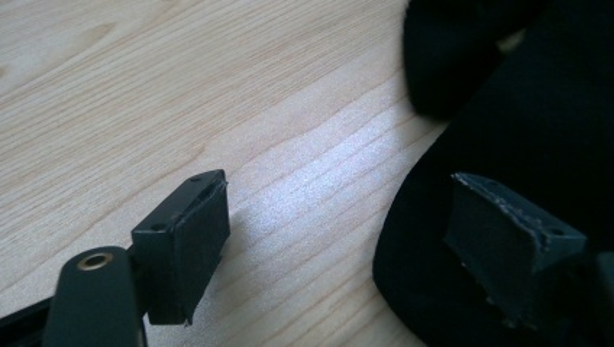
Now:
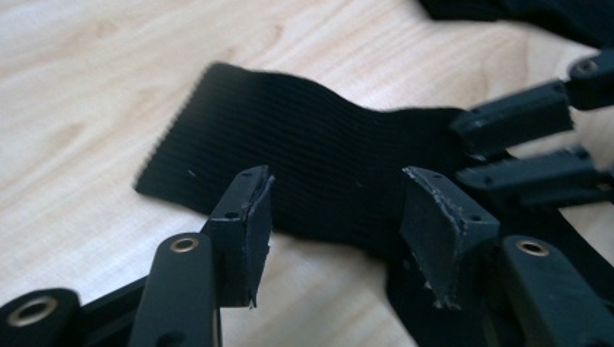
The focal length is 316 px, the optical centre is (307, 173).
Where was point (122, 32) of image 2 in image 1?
out of view
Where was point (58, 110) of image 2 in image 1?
[93, 13]
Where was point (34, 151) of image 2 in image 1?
[71, 43]
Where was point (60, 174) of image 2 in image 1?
[95, 60]
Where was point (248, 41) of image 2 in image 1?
out of view
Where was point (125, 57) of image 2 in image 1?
out of view
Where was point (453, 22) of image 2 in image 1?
out of view
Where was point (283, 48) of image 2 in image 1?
out of view
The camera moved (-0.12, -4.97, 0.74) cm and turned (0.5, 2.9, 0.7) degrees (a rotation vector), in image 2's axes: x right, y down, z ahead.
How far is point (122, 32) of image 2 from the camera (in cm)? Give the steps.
Match in image 1: out of view, so can't triangulate
Depth by eye ≈ 17.6 cm
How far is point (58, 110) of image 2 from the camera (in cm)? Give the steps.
Match in image 1: (93, 13)
Lens distortion: small
Without the rotation = (93, 13) rotated by (-0.5, -2.9, -0.7) degrees = (68, 13)
Parallax in y = 13 - 110 = -97 px
Pixels from centre = 13 - 173 = -160 px
Depth = (focal length × move down - pixels from centre × move ahead) / parallax = (316 × (-4.97) - (-160) × 0.74) / (-97) = (-1570.52 - (-118.4)) / (-97) = -1452.12 / (-97) = 15.0 cm
